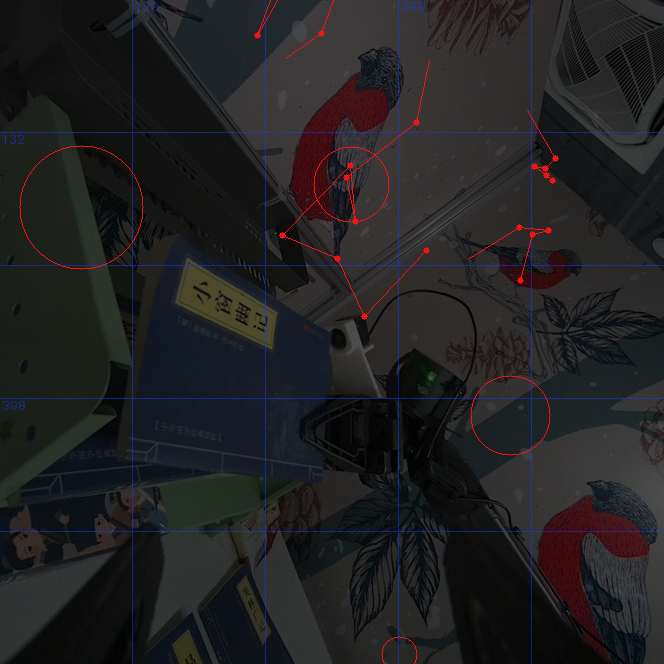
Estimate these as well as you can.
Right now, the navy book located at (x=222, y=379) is 159mm from the gripper tips.
